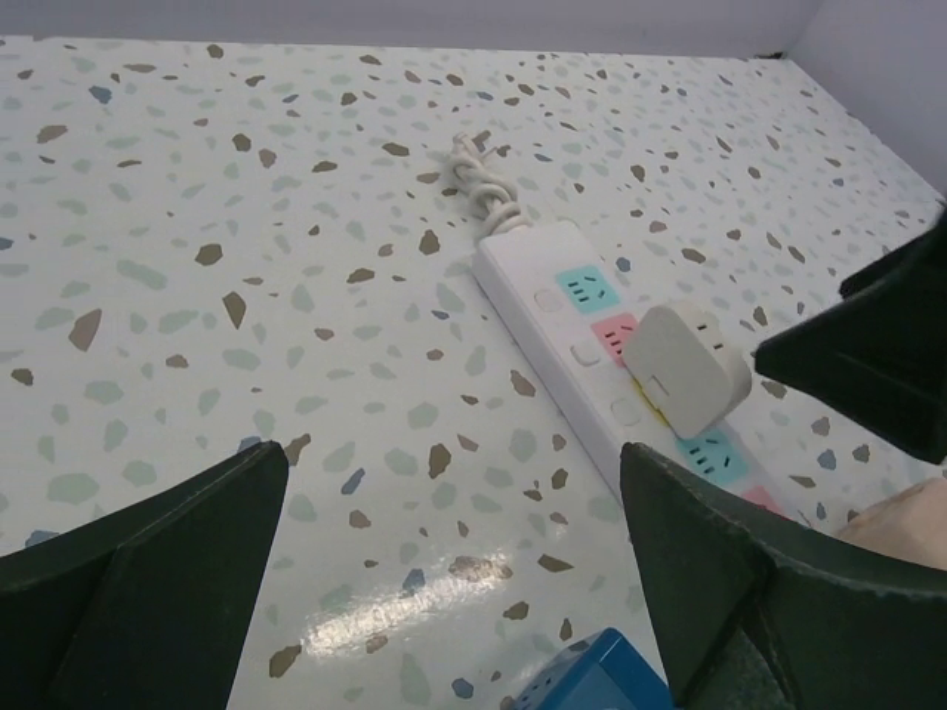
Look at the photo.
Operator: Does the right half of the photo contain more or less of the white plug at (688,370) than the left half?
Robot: More
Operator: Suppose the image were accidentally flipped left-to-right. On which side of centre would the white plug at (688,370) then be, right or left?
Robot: Left
